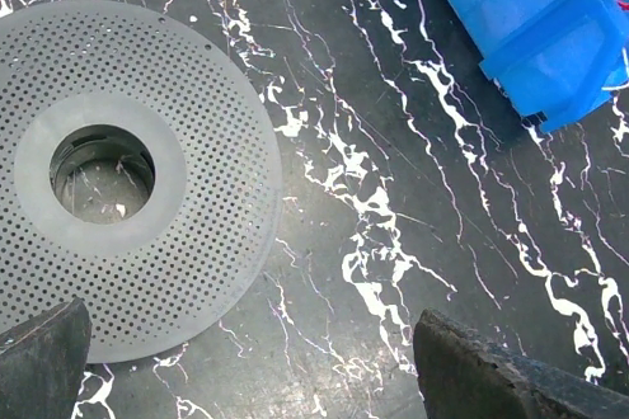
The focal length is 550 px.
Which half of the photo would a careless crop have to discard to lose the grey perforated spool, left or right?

Left

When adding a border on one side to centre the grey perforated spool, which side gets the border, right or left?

Left

